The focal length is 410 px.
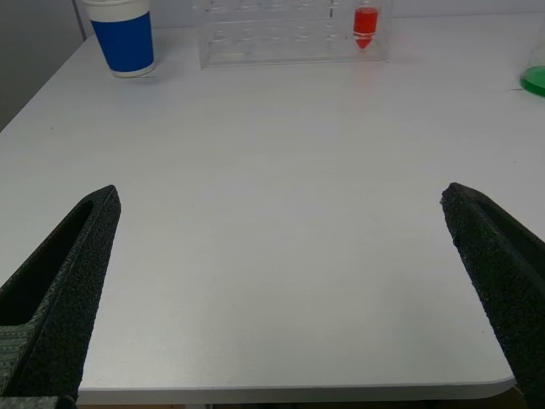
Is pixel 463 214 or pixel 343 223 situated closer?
pixel 463 214

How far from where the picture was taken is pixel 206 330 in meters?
0.237

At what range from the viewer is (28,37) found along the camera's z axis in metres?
0.724

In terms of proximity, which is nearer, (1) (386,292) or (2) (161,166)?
(1) (386,292)

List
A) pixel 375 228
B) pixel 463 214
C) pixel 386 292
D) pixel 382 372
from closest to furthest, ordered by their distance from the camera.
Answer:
pixel 463 214 → pixel 382 372 → pixel 386 292 → pixel 375 228

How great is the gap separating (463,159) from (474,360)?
196 millimetres

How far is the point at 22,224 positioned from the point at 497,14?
2.411ft

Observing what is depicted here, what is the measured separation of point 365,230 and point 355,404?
117mm

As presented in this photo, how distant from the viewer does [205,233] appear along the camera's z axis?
0.300 m

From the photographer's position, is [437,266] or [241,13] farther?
[241,13]

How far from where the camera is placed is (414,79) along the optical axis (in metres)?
0.488

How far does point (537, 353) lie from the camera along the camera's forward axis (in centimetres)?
8.3

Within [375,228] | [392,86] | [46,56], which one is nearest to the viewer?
[375,228]

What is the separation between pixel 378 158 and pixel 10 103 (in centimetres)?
80.0

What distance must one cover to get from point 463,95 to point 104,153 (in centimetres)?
38.2

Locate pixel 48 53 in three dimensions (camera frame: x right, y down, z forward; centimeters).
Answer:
(-41.8, -28.2, 74.3)

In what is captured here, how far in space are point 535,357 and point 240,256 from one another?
213mm

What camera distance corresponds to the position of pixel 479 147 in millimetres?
377

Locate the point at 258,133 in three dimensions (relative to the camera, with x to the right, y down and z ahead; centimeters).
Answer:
(-1.4, -6.9, 40.3)

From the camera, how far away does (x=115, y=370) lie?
21.9 centimetres

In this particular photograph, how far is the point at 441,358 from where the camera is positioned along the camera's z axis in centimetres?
22.3

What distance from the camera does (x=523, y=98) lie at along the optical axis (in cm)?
44.7

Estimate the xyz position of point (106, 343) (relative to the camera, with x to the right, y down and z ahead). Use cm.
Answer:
(-9.6, 8.1, 23.1)
